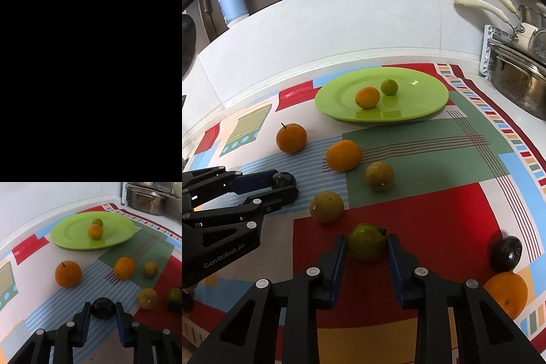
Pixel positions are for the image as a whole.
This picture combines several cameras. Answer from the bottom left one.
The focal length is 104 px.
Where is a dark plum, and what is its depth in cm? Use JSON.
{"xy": [103, 310], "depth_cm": 10.8}
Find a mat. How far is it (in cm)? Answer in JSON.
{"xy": [40, 316], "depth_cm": 12.3}
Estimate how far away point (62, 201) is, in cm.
24.8
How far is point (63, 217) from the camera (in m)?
0.28
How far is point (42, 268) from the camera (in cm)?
17.6
